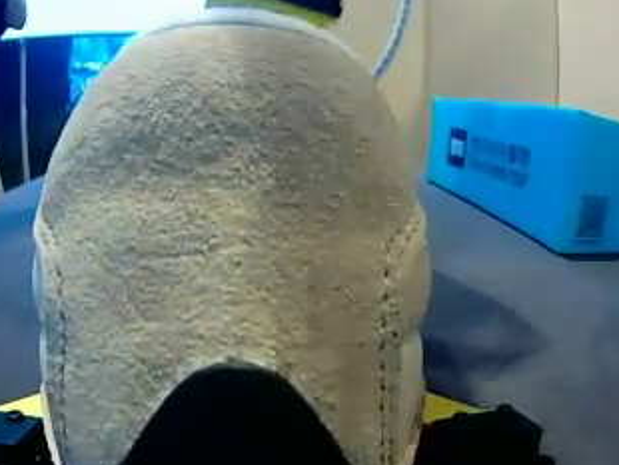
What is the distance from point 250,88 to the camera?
0.067m

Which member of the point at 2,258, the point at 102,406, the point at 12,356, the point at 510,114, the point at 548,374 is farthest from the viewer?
the point at 510,114

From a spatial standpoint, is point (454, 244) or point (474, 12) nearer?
point (454, 244)

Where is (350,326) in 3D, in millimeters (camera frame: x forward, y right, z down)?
(69, 7, 16)

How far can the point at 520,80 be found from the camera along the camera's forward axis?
192.9cm

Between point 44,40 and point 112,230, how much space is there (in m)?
1.912

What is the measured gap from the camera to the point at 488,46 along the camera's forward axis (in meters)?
1.874

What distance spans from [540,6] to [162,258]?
2.526 m

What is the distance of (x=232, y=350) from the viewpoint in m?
0.060

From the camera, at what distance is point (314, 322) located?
0.066 m

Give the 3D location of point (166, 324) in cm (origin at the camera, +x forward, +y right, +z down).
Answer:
(6.1, -2.2, 1.4)

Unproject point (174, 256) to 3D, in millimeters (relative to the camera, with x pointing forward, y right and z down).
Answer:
(63, -21, 4)

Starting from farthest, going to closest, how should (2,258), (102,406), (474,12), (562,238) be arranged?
(474,12) > (562,238) > (2,258) > (102,406)

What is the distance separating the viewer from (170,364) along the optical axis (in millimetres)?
59

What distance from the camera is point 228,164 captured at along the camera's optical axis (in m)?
0.066

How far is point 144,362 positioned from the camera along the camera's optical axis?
59 millimetres

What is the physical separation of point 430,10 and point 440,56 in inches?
9.41

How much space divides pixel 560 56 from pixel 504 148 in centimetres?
207.0

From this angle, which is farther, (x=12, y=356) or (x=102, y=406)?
(x=12, y=356)

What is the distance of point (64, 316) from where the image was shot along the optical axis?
62 millimetres

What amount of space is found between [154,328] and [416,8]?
2.143 m

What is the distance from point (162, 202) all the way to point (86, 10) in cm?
185.8

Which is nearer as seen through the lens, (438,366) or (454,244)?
(438,366)
